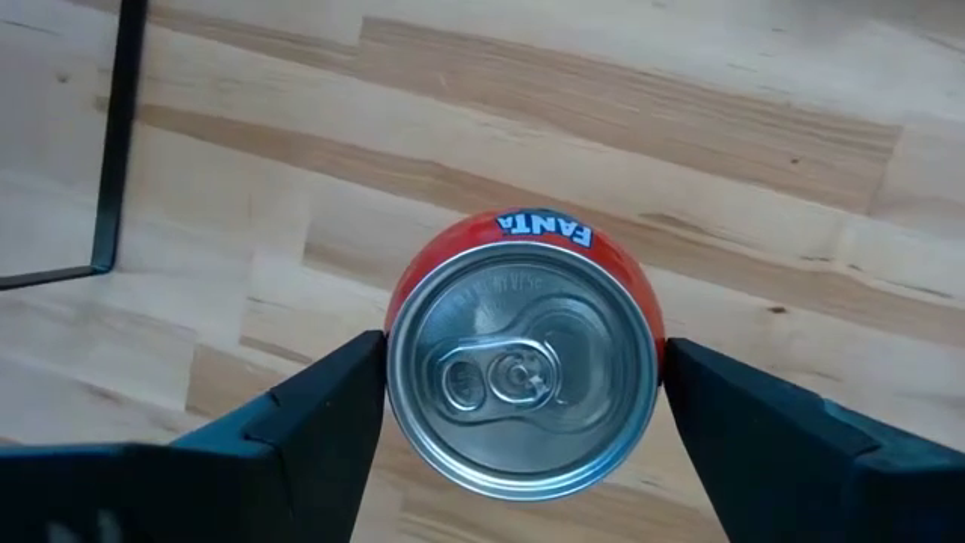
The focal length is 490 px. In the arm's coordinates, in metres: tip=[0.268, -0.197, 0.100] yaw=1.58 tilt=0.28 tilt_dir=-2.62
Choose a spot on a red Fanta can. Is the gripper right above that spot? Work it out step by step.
Red Fanta can: pixel (523, 379)
Spot straight below the gripper: (537, 355)
Error right in the picture ≈ -0.002 m
Error up in the picture ≈ -0.002 m
Picture right, in the arm's axes = (cos(yaw), sin(yaw)) = (cos(1.58), sin(1.58)) = (-0.009, 1.000)
Picture up, in the arm's axes = (-sin(yaw), cos(yaw)) = (-1.000, -0.009)
Move = error right × picture right + error up × picture up = -0.002 × (-0.009, 1.000) + (-0.002) × (-1.000, -0.009) = (0.002, -0.002) m
New position = tip + move = (0.268, -0.197) + (0.002, -0.002) = (0.270, -0.199) m
Distance to move = √(0.002² + (-0.002)²) = 0.003 m
Lined up (within 0.02 m)? 0.003 < 0.02, so yes
